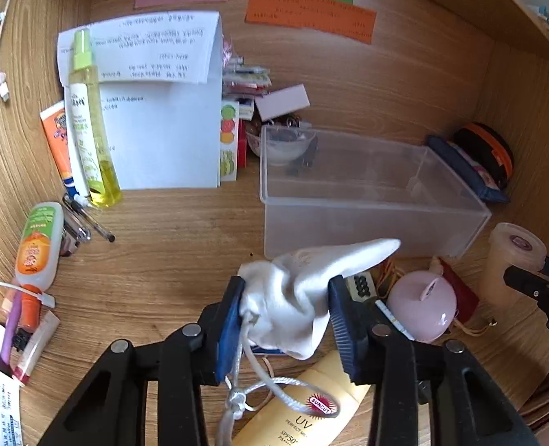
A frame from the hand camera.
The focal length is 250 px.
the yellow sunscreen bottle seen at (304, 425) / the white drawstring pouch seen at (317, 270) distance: 0.094 meters
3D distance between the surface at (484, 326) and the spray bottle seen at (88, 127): 0.477 meters
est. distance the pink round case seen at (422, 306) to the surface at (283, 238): 0.130 meters
